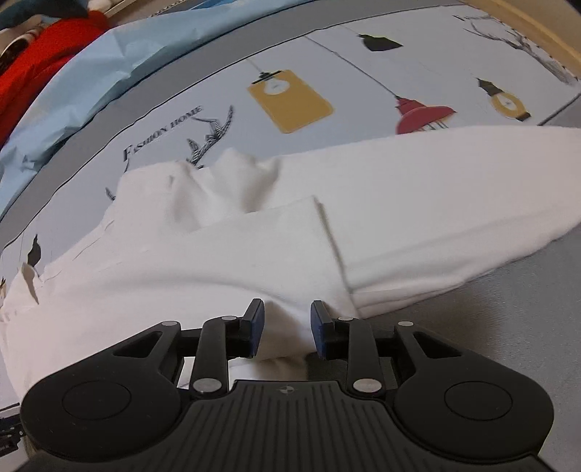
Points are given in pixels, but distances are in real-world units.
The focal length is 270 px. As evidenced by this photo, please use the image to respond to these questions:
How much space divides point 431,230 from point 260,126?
0.186 metres

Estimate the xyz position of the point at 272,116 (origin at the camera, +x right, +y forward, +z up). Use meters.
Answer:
(-0.015, 0.258, 0.129)

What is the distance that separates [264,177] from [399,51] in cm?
25.6

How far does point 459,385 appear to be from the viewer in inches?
2.00

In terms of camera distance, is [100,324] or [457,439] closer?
[457,439]

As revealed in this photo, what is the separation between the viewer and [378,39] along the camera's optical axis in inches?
11.32

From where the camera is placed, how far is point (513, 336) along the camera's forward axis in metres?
0.134

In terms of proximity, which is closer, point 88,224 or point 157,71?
point 88,224

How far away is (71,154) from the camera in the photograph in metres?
0.364

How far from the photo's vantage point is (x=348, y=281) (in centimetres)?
16.9

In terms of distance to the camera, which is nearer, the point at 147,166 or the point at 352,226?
the point at 352,226

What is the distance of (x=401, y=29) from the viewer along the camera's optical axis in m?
0.291

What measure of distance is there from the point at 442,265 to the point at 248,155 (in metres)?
0.186

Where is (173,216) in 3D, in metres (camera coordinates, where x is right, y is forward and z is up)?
(-0.101, 0.225, 0.023)

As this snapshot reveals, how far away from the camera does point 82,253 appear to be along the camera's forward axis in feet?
0.833

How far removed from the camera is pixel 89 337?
0.206 m

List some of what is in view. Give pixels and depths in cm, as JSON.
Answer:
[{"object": "light blue cloth", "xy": [108, 61], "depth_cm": 34.6}, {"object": "bedsheet", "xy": [298, 97], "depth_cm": 26.2}]

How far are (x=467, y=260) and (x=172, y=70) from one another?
49.4cm
